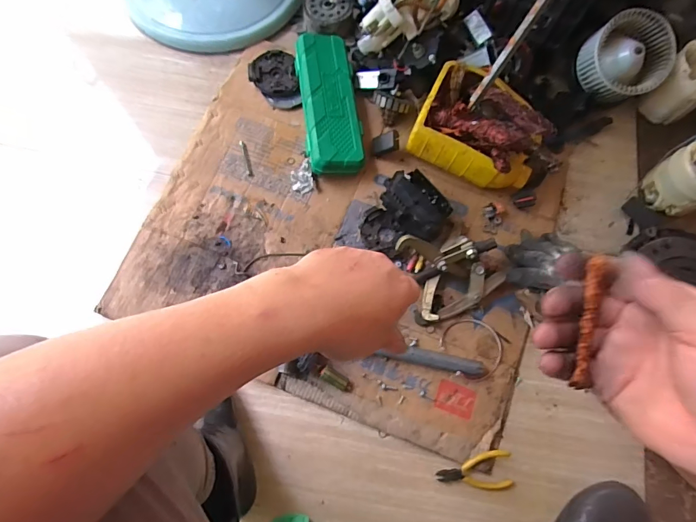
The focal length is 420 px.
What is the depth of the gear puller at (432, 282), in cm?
68.1
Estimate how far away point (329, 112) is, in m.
0.764
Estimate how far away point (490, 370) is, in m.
0.694
